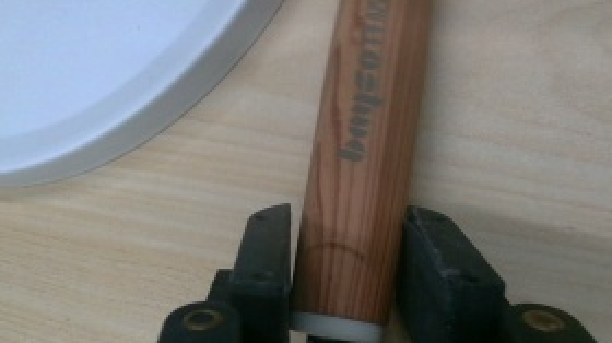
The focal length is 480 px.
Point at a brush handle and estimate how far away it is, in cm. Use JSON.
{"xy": [374, 71], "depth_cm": 8.6}
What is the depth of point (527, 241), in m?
0.105
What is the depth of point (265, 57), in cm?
13.3
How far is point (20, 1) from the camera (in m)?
0.153
